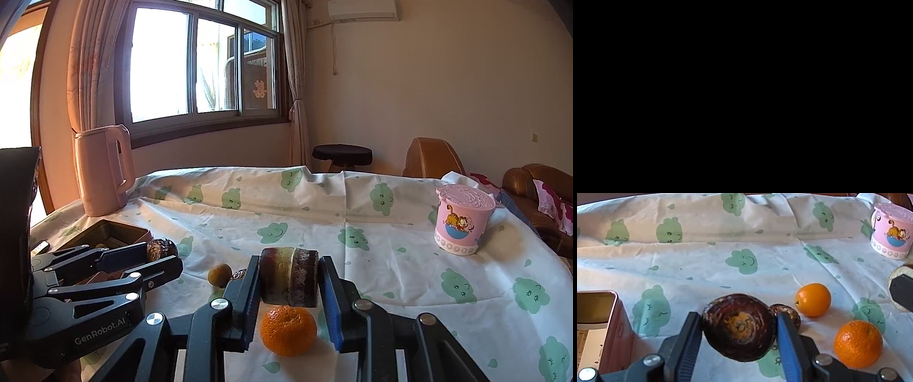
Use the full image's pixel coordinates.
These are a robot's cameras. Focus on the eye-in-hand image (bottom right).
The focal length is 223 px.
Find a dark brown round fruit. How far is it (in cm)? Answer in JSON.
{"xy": [739, 331], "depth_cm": 11.0}
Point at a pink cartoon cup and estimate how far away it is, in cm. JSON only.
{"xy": [893, 231], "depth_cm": 32.4}
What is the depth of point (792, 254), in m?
0.338
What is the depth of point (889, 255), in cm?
34.9
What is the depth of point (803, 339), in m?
0.092
